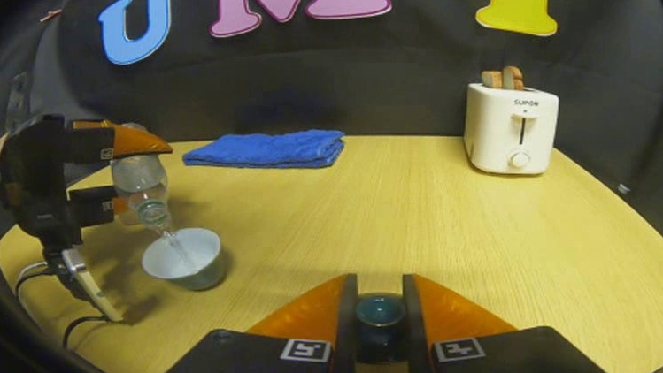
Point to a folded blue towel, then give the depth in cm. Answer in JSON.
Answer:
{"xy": [265, 148], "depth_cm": 56.5}

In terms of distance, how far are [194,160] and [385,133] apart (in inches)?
17.29

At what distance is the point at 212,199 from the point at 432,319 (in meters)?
0.405

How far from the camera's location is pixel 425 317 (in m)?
0.096

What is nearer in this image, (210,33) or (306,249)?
(306,249)

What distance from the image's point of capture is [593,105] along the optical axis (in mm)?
409

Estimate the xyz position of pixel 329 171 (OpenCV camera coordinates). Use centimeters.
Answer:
(-0.3, -3.0, 48.1)

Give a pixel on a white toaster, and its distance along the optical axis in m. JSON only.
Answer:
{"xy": [512, 127], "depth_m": 0.341}

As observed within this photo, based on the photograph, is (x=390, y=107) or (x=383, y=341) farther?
(x=390, y=107)

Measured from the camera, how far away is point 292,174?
0.485 m

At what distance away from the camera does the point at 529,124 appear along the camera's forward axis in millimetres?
327

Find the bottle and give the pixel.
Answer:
(139, 182)

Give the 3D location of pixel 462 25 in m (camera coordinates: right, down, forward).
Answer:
(0.231, -0.344, 0.407)

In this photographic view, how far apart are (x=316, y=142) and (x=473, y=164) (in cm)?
29.8

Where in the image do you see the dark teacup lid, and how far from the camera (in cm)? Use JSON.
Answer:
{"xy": [380, 319], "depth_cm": 10.8}

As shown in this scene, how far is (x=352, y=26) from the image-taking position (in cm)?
45.8

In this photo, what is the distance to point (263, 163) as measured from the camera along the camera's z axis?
51.7cm

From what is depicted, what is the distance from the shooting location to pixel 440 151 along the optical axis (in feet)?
1.698

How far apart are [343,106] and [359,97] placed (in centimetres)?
4.3

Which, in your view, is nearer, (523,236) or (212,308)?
(212,308)

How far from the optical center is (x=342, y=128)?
0.627 meters
